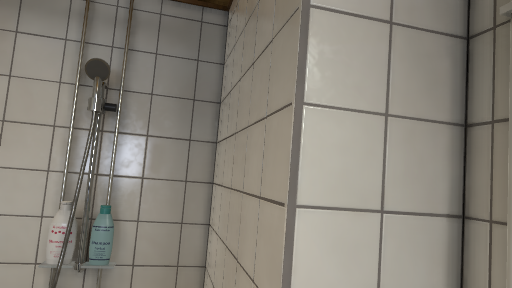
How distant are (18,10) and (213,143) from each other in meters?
0.786

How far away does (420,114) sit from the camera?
56.2cm

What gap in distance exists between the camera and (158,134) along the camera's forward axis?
1253mm

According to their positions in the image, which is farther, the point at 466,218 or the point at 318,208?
the point at 466,218

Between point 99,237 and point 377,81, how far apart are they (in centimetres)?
96.2

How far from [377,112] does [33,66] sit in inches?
44.91

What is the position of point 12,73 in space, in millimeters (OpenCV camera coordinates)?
(-801, -232, 1153)

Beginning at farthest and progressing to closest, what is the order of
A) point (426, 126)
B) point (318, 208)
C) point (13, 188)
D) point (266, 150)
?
point (13, 188) > point (266, 150) > point (426, 126) > point (318, 208)

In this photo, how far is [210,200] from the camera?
4.205 feet

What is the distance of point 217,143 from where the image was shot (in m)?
1.289

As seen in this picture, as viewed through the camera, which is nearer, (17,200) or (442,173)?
(442,173)

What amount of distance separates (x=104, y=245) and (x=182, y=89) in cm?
58.8

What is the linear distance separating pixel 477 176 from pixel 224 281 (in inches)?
24.46

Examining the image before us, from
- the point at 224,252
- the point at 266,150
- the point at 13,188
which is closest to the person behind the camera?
the point at 266,150

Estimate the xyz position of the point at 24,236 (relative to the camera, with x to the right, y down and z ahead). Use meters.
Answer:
(-0.746, 0.298, 1.129)

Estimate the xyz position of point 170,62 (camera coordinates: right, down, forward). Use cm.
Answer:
(-31.2, -29.8, 128.1)

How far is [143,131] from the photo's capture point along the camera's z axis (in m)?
1.241

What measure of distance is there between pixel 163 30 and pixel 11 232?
2.765 feet

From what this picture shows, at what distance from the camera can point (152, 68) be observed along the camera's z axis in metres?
1.263

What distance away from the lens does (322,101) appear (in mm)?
522

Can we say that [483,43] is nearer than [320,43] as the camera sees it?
No

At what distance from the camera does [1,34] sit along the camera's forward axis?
3.780ft

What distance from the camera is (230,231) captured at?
87.9cm
